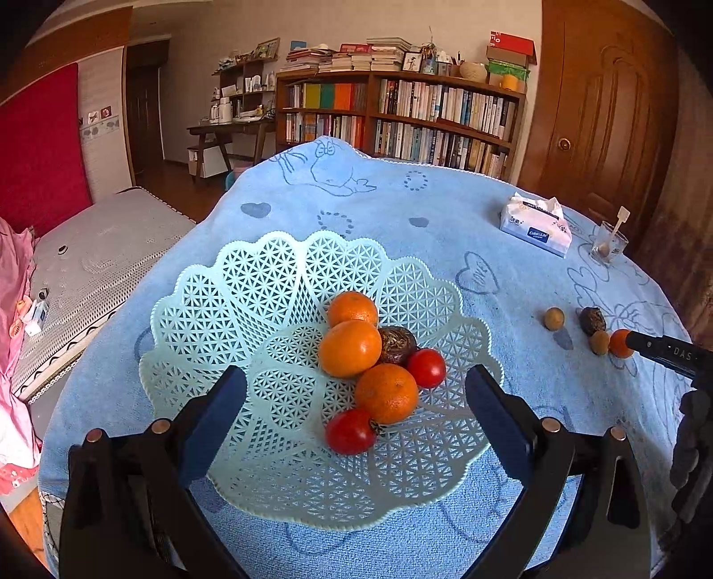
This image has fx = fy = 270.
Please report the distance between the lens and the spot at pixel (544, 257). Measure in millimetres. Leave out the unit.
348
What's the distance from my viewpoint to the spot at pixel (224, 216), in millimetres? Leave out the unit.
259
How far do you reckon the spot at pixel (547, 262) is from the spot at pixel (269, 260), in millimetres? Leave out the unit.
386
